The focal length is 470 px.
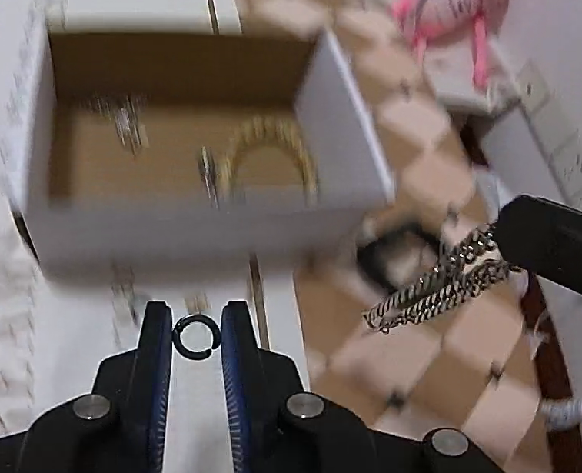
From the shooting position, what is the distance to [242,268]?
27.2 centimetres

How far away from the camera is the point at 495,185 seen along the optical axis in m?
0.816

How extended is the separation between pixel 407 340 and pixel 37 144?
24.3cm

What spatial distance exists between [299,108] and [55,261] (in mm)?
194

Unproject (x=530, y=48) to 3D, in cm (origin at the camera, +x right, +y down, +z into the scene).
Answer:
(48.6, -34.1, 78.5)

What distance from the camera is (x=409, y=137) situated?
36.7cm

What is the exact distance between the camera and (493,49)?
84.7cm

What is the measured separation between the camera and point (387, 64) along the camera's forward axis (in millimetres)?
402

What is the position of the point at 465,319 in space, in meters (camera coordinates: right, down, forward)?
(0.122, 0.058, 0.309)

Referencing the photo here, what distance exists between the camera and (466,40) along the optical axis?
0.879 m

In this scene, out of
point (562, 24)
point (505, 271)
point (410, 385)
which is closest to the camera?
point (505, 271)

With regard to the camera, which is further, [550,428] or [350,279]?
[550,428]

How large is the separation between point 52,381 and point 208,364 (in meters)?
0.082

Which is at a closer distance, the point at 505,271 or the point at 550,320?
the point at 505,271

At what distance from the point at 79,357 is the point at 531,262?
208 millimetres

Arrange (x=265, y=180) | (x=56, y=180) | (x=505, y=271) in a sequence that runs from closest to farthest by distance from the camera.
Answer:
(x=505, y=271), (x=56, y=180), (x=265, y=180)

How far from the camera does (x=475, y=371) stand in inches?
11.61

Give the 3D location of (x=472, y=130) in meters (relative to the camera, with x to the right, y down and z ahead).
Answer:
(0.414, -0.223, 0.986)

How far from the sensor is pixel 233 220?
0.223m

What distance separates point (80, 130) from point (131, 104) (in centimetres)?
4.0

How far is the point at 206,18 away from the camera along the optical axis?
0.358m

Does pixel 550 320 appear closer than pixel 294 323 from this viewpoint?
No

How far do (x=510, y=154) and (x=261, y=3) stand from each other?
0.701 meters
